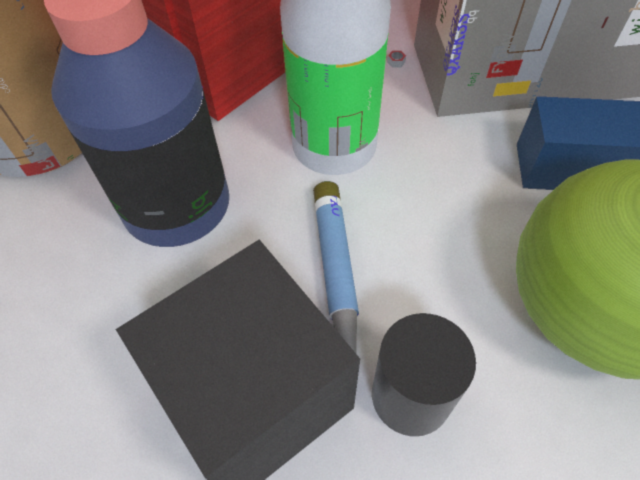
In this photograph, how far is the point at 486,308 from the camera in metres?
0.241

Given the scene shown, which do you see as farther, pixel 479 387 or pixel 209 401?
pixel 479 387

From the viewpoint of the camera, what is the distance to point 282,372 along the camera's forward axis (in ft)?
0.552

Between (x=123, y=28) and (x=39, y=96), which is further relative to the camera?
(x=39, y=96)

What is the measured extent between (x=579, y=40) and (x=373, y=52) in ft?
0.387

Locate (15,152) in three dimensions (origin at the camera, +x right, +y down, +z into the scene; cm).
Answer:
(-14.9, -4.3, 26.4)

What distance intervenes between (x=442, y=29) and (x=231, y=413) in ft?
0.712

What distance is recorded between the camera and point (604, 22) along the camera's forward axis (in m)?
0.263

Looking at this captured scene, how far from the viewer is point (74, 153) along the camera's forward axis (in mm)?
283

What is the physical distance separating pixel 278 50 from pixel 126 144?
13.6 centimetres

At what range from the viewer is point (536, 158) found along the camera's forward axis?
258mm

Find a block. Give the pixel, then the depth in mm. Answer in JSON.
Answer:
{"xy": [244, 366], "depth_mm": 169}

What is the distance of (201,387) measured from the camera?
16.6 cm

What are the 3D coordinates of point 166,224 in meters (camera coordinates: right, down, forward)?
(-0.070, -0.007, 0.245)

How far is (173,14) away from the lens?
0.838 ft

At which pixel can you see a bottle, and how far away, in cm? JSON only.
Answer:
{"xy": [139, 119], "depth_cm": 19.4}

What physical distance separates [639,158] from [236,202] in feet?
0.634

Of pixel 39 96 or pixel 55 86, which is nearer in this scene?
pixel 55 86

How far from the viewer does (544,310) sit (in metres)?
0.198
